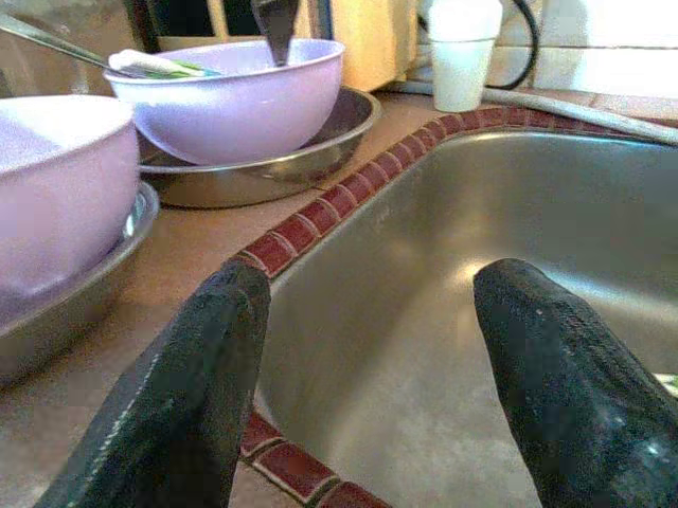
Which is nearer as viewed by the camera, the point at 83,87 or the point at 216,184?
the point at 216,184

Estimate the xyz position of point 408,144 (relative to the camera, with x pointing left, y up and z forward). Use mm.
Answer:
(-50, 75, 307)

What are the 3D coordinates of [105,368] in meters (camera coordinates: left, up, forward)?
(0.077, -0.040, 0.140)

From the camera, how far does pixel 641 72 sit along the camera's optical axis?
0.354 meters

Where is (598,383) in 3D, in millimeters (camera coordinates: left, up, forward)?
(-36, -19, 59)

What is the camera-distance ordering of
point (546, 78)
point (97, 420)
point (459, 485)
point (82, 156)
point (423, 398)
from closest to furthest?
point (97, 420), point (82, 156), point (459, 485), point (423, 398), point (546, 78)

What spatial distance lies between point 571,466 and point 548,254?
0.339m

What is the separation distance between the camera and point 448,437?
0.925ft

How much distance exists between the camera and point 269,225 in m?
0.219

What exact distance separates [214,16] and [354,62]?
0.130 meters

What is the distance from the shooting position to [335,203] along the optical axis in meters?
0.240

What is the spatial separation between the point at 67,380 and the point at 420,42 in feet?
1.357

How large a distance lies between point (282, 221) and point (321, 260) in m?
0.029

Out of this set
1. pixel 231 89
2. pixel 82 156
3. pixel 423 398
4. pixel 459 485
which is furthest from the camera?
pixel 423 398

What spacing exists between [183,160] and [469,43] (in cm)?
22.5

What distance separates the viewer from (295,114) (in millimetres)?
236

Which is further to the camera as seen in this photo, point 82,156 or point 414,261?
point 414,261

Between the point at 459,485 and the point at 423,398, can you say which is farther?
the point at 423,398

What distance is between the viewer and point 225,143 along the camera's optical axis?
0.231 metres

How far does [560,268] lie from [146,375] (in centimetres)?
37.6

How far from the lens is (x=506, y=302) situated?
0.279 ft

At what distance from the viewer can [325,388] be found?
0.832 feet

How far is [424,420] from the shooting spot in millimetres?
291
